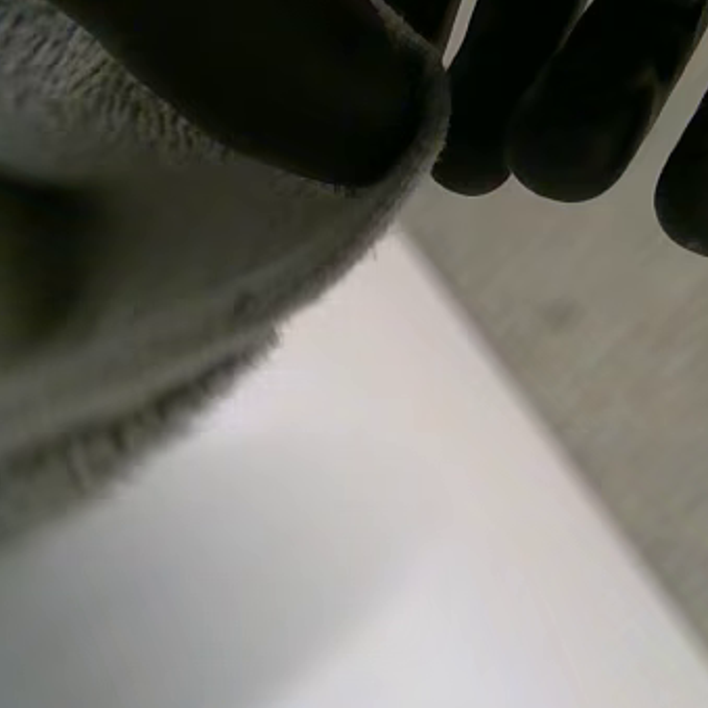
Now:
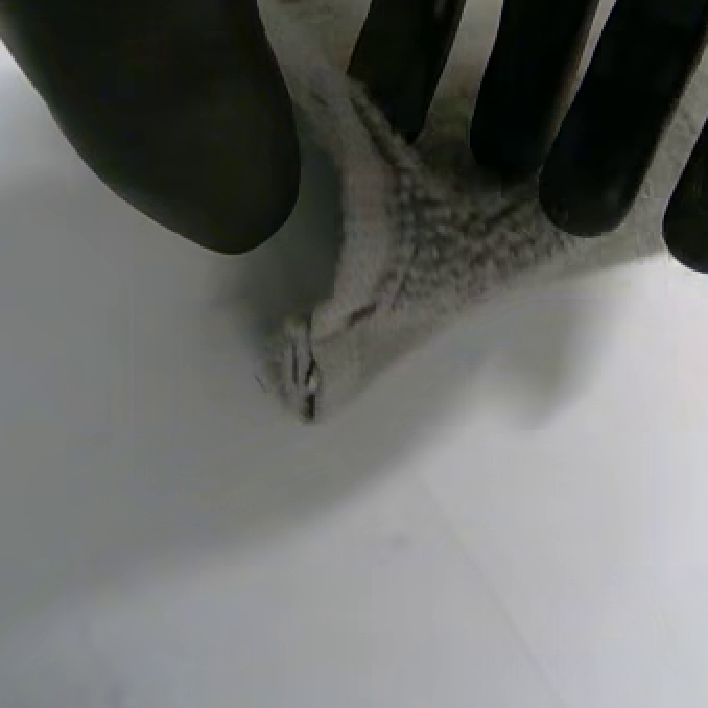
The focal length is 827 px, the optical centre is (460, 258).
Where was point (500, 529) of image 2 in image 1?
out of view
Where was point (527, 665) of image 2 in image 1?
out of view
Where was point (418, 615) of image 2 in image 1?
out of view
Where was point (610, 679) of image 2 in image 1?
out of view
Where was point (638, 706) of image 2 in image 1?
out of view
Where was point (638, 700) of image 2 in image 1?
out of view
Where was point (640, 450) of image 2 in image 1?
out of view
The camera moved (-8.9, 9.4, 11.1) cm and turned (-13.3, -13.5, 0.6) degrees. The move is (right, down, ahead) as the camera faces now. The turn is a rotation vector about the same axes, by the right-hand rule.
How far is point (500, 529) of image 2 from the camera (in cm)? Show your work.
Match in image 1: out of view, so can't triangulate
Depth by eye ≈ 14.1 cm
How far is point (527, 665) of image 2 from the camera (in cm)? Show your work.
Match in image 1: out of view, so can't triangulate
Depth by eye ≈ 13.1 cm
